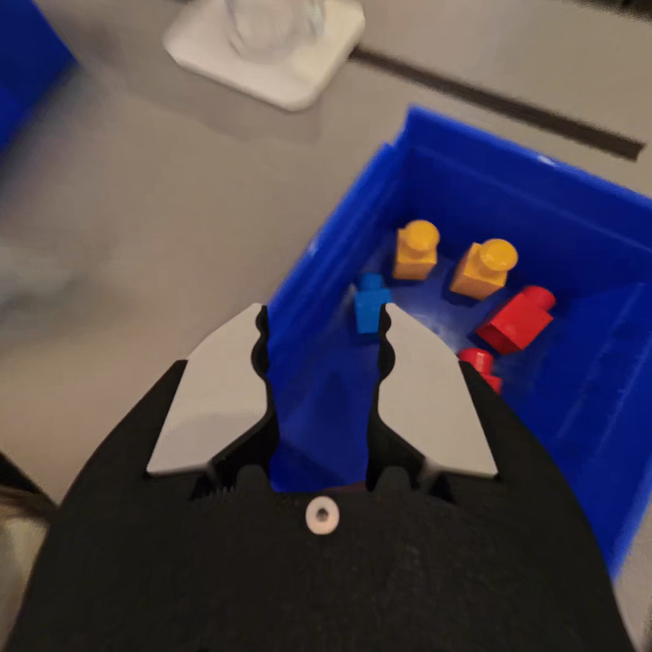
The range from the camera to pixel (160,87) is 0.36m.
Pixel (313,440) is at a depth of 0.25m.
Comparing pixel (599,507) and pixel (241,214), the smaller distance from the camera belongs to pixel (599,507).
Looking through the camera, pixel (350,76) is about 0.33m away.
